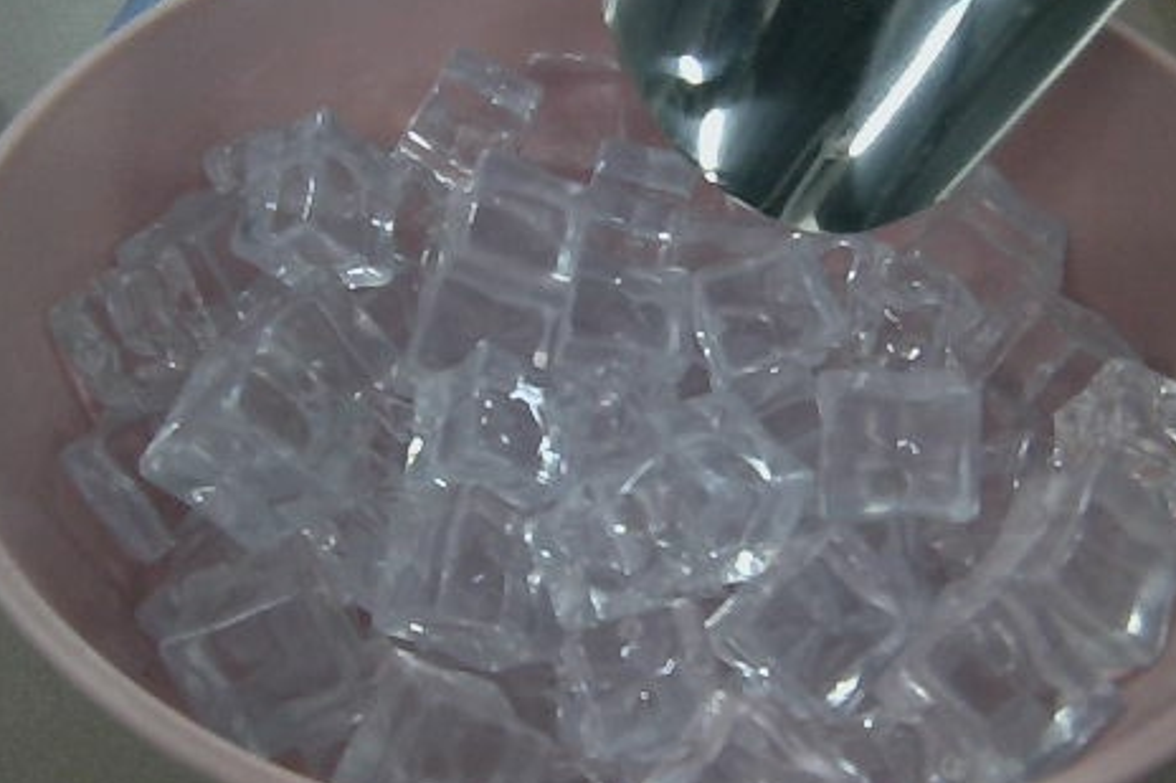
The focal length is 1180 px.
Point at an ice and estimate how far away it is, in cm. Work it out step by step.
Position in the image: (442, 748)
Edges: (365, 717), (543, 776)
Size in pixels = sqrt((543 - 365)**2 + (776 - 717)**2) = 188 px
Physical size ~ 2.5 cm
Distance = focal length * physical size / size in pixels = 1180 * 2.5 / 188 = 15.7 cm
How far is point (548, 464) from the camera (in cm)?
19.0
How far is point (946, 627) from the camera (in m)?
0.17
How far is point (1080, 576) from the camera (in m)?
0.17
